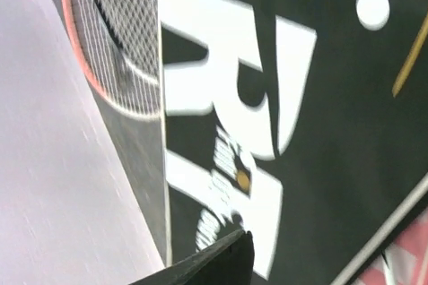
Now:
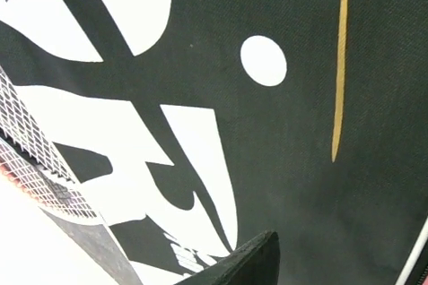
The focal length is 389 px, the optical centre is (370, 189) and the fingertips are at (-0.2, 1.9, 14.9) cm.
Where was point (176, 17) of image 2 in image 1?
out of view
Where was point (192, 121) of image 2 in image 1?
[296, 34]
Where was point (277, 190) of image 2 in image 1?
[339, 108]
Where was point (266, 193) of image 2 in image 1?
[329, 109]
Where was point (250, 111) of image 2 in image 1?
[345, 41]
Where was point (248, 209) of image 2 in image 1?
[307, 119]
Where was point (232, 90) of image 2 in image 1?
[338, 21]
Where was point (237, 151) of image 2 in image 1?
[320, 69]
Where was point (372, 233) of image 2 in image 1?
[400, 158]
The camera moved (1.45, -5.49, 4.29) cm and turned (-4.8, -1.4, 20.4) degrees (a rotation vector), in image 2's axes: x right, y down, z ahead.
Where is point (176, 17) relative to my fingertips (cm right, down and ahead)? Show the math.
Match in image 1: out of view, so can't triangulate
Estimated depth ≈ 13.3 cm
Right of the camera = (x − centre x) × depth ÷ focal length = (176 − 370) × 13.3 ÷ 389 = -6.6 cm
Down from the camera = (y − centre y) × depth ÷ focal length = (17 − 189) × 13.3 ÷ 389 = -5.9 cm
From the fingertips = (right, down, depth) − fingertips = (-6.6, -5.9, 13.3) − (-0.2, 1.9, 14.9) = (-6.4, -7.8, -1.6) cm
Between the fingers? no
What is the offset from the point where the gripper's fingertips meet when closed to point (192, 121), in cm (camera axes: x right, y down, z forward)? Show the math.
Match in image 1: (296, 34)
Lens distortion: small
With the camera's turn undone = (296, 34) rotated by (4.8, 1.4, -20.4) degrees = (247, 32)
Shift in y = 32 − 121 = -89 px
Pixels from centre = 32 − 189 = -157 px
Depth = (focal length × move down − pixels from centre × move ahead) ÷ shift = (389 × (-5.49) − (-157) × 4.29) ÷ (-89) = (-2135.61 − (-673.53)) ÷ (-89) = -1462.08 ÷ (-89) = 16.4 cm
Right of the camera = (x − centre x) × depth ÷ focal length = (192 − 370) × 16.4 ÷ 389 = -7.5 cm
Down from the camera = (y − centre y) × depth ÷ focal length = (121 − 189) × 16.4 ÷ 389 = -2.9 cm
From the fingertips = (right, down, depth) − fingertips = (-7.5, -2.9, 16.4) − (-0.2, 1.9, 14.9) = (-7.3, -4.8, 1.5) cm
Between the fingers? no
